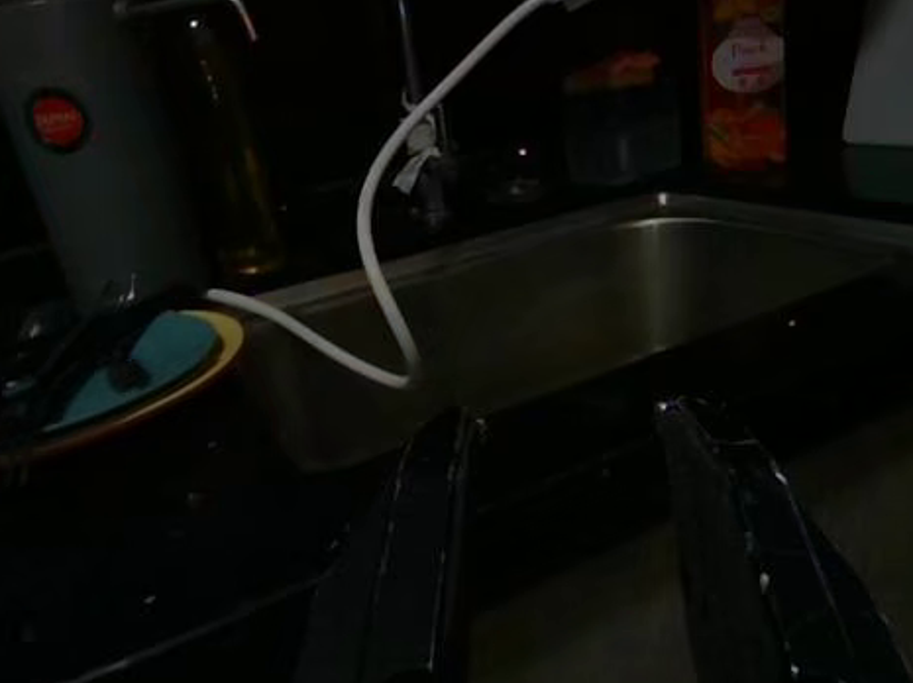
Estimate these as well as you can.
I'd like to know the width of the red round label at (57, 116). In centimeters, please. I'd estimate 3.7cm.
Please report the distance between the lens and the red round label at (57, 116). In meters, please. Depth: 0.575m.
